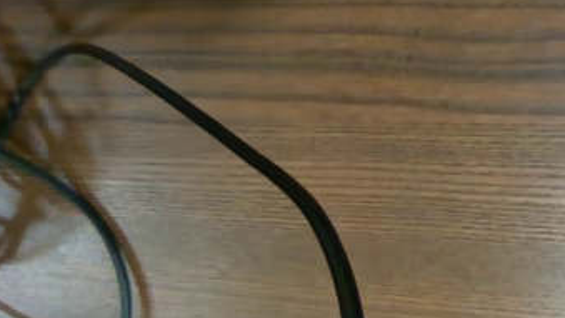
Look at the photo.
> Say the depth of pixel <405, 295>.
18.0 centimetres
> Which of pixel <510, 102> and pixel <404, 188> is at the greater distance from the camera?
pixel <404, 188>
> Pixel <510, 102> is how far from pixel <405, 295>?
7.6 centimetres
> Now determine: pixel <234, 233> or pixel <24, 253>, which is farther from the camera?
pixel <24, 253>
